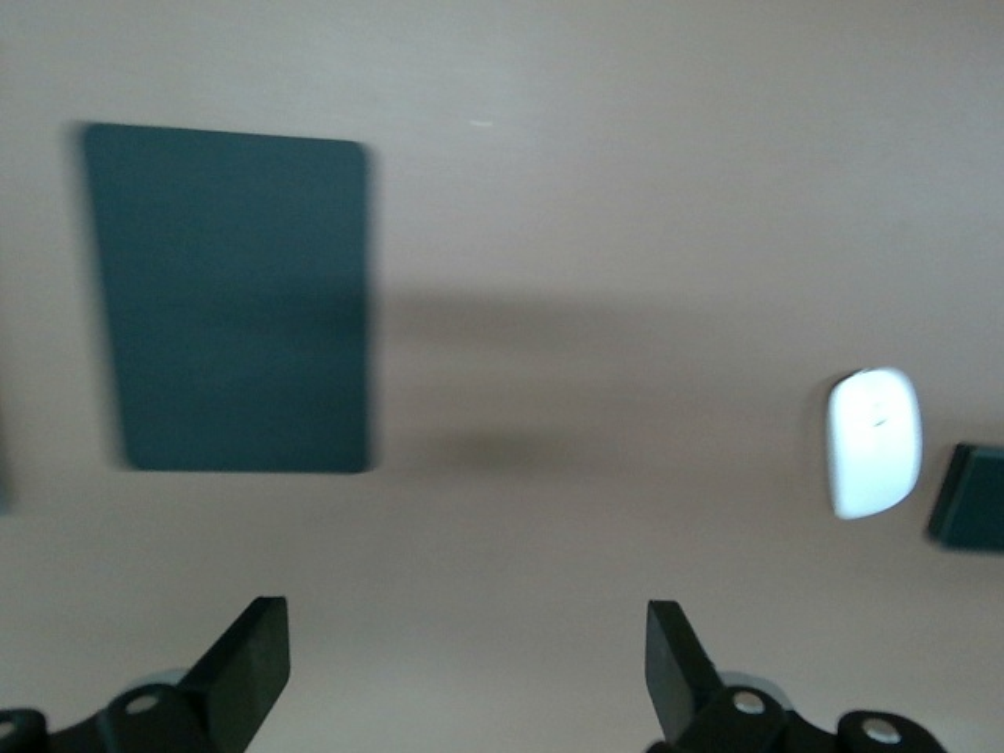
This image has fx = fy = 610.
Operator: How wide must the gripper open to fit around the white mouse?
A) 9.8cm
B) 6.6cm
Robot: B
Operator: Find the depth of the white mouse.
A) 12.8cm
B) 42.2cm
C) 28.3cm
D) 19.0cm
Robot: B
